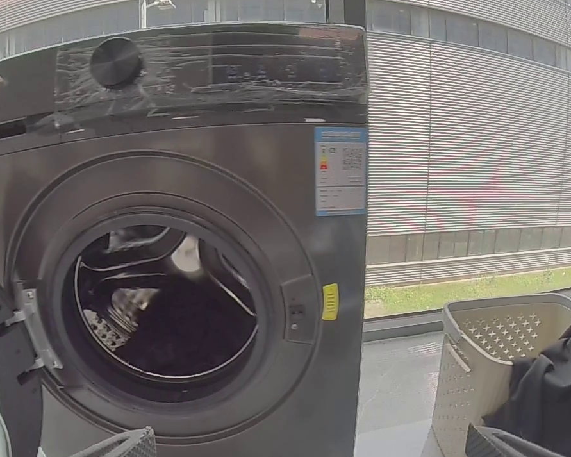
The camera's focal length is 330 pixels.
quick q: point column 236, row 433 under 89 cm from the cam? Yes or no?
yes
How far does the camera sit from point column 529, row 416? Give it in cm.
around 41 cm
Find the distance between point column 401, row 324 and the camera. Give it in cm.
around 119 cm
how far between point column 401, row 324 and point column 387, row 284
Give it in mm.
around 169 mm
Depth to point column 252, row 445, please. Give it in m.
around 0.50 m
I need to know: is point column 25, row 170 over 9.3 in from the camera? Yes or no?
yes
